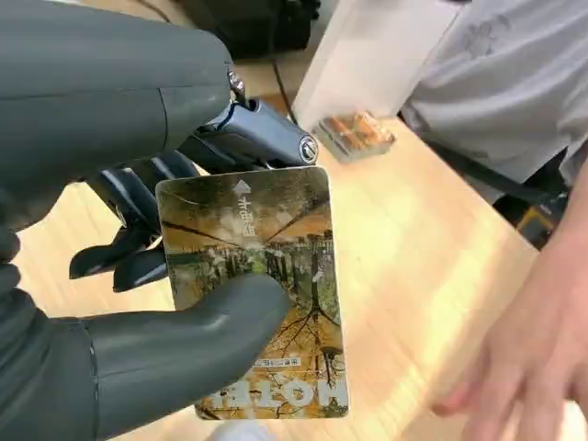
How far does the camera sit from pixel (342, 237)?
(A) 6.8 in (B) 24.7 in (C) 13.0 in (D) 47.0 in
(C) 13.0 in

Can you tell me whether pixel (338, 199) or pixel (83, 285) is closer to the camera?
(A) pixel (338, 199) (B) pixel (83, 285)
(B) pixel (83, 285)

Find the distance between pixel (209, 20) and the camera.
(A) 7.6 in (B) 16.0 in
(B) 16.0 in

